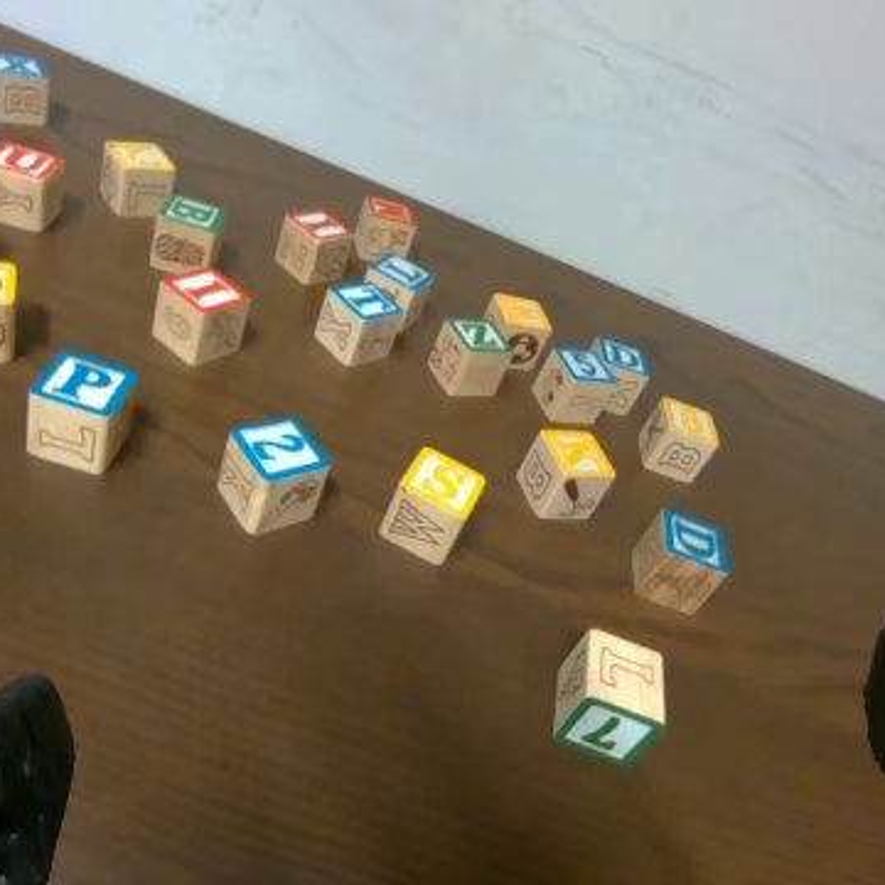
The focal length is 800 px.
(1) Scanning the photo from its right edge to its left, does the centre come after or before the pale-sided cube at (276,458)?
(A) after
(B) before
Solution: (B)
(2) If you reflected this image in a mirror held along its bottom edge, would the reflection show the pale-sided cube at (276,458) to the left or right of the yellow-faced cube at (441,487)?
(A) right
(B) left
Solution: (B)
